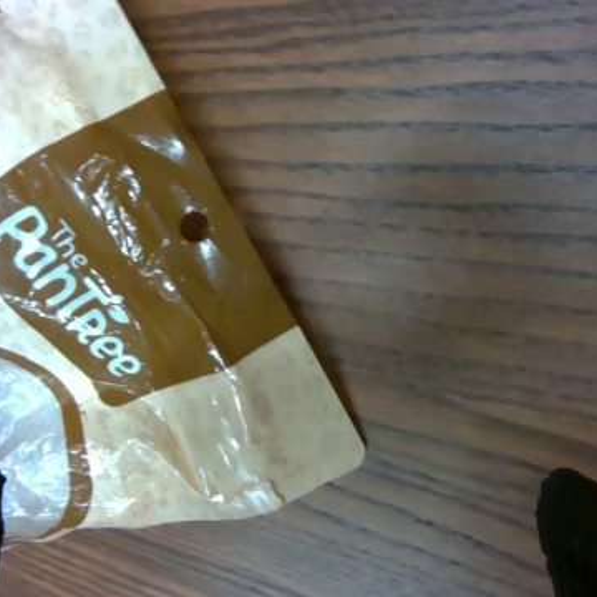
The arm brings its fingertips to the snack packet by translating the gripper 7 centimetres left, 1 centimetre up and 5 centimetres forward.
